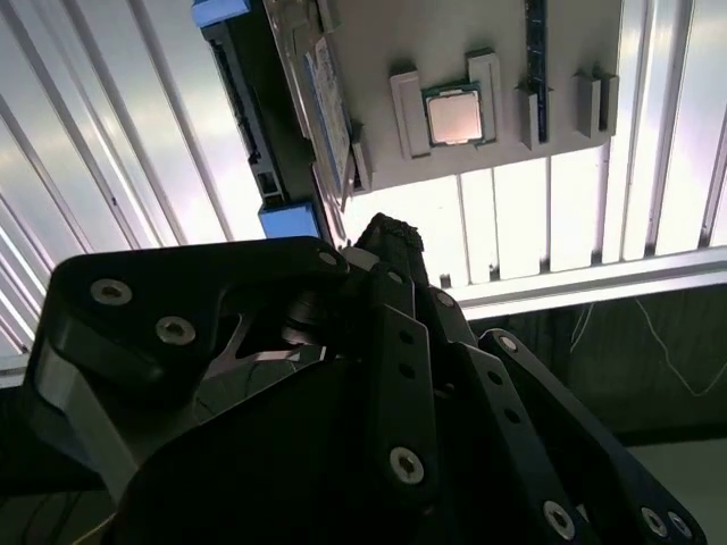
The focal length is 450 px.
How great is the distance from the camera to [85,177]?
0.333m

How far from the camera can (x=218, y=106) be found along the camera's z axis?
0.302 meters

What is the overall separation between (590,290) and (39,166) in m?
0.439

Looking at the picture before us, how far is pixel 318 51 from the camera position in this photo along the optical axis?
0.213m

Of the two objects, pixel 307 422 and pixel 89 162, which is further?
pixel 89 162

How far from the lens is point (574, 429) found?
9.6 cm

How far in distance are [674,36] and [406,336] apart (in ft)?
0.976

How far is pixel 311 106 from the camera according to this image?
0.171 m

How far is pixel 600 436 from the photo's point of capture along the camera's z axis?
0.093 metres

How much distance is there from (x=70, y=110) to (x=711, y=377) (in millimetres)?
1910

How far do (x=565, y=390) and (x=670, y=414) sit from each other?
1.923 meters

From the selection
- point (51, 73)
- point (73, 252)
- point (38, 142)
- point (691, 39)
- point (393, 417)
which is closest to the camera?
point (393, 417)

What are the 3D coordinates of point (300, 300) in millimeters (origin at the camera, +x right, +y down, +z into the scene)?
(-15, 7, 108)

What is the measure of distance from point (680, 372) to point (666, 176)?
1.533 meters

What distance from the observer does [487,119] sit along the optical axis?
284 millimetres

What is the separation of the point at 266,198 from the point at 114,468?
0.118 metres

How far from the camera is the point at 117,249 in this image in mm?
366

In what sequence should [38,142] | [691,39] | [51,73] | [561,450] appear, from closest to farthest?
[561,450], [691,39], [51,73], [38,142]

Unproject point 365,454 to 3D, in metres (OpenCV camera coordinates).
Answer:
(0.001, 0.026, 0.064)

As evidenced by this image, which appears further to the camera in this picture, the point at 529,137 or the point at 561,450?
the point at 529,137

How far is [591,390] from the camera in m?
1.567

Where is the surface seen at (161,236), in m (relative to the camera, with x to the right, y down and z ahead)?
(-0.159, -0.027, 0.358)
